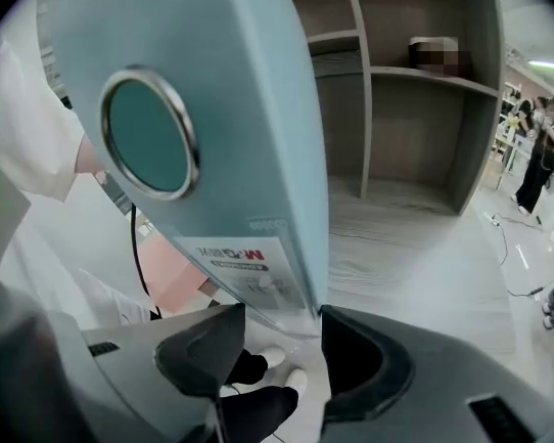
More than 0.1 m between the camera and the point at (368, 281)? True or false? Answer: True
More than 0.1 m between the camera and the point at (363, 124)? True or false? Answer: True
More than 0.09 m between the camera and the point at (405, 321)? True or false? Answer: True
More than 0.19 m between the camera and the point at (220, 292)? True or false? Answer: True
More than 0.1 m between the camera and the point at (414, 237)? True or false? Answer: True
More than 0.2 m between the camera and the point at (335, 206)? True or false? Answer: True
